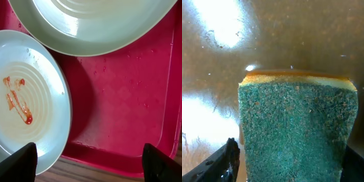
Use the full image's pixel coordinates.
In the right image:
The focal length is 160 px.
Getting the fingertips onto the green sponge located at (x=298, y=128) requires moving 1 centimeter right, 2 centimeters up and 1 centimeter back.
